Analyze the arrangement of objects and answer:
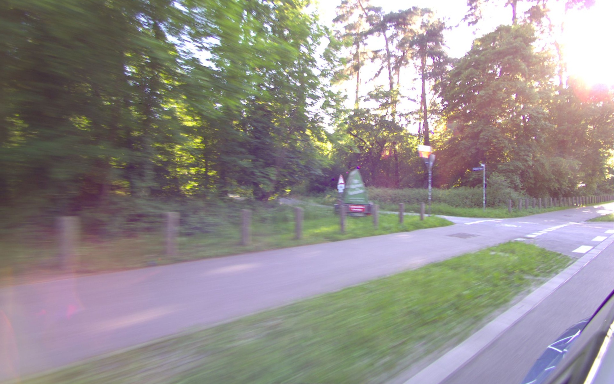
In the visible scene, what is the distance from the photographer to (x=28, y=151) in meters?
6.31

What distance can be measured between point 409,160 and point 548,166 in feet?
55.3

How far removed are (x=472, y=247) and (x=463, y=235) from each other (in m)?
2.22

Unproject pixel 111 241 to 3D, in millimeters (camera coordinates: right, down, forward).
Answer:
(-4016, 1076, 6659)

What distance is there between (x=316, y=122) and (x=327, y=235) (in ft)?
17.7

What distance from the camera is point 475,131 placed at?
102 ft

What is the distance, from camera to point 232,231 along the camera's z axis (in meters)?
8.02

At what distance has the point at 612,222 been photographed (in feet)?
49.4

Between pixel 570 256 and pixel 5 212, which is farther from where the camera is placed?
pixel 5 212

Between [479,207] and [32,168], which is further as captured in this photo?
[479,207]

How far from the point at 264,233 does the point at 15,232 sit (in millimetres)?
5085

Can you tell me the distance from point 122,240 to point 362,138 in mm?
33163

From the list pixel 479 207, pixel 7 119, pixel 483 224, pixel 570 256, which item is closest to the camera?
pixel 7 119

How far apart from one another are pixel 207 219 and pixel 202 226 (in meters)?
0.24

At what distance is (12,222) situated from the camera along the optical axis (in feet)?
21.5

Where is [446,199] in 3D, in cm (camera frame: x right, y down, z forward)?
(970, 75, 2138)

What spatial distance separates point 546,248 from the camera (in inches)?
314

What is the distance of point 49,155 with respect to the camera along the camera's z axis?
6.25 meters

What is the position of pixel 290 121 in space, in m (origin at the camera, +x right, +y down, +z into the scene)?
(-0.53, -2.79, 13.74)

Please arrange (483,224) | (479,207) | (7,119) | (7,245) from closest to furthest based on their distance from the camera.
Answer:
(7,245) < (7,119) < (483,224) < (479,207)

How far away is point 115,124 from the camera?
10.0 metres

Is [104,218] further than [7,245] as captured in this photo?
Yes

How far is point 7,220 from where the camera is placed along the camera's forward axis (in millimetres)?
6620
